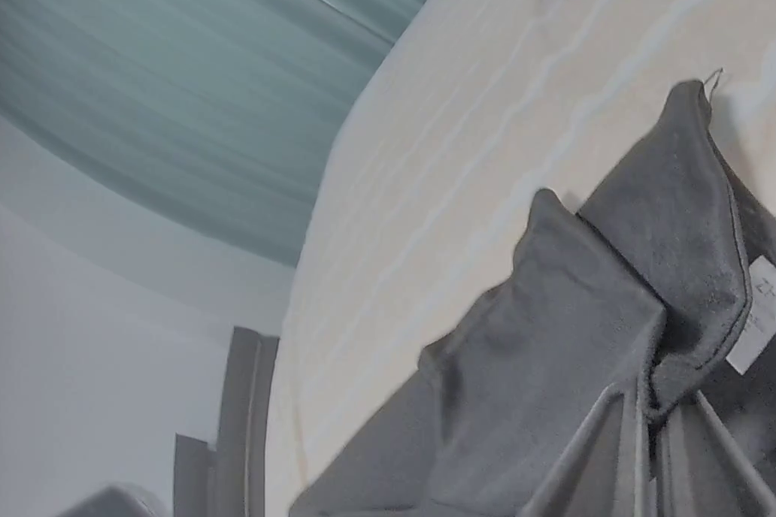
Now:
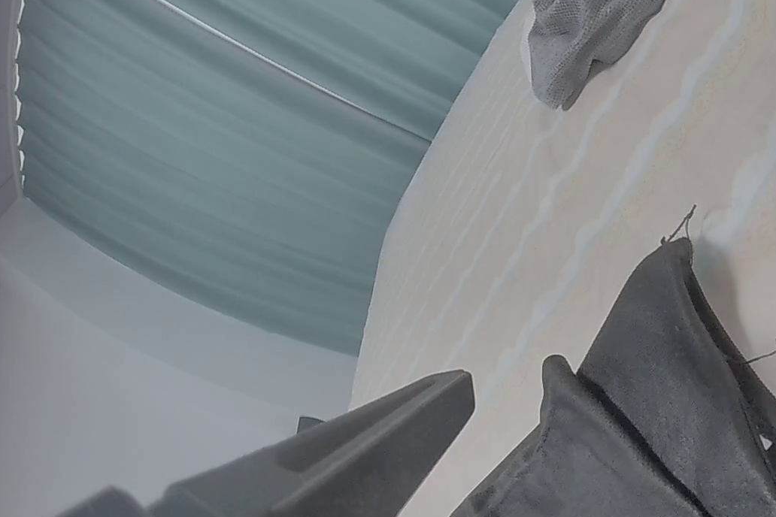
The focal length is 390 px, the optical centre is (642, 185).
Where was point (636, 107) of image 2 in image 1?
out of view
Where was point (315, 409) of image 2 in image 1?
[248, 320]
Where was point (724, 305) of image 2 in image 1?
[748, 166]
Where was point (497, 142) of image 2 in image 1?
[479, 33]
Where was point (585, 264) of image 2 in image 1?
[582, 135]
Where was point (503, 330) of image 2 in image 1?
[475, 210]
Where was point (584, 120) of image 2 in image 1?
[588, 4]
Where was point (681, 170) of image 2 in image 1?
[703, 45]
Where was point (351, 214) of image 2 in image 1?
[304, 115]
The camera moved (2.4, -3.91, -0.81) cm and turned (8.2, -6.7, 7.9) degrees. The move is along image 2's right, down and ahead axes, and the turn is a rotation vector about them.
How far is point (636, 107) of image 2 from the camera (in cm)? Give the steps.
In image 1: out of view, so can't triangulate
Depth by eye ≈ 25.0 cm
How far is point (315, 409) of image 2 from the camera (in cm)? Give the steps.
In image 1: (248, 320)
Lens distortion: too large to triangulate
Depth by eye ≈ 166.0 cm
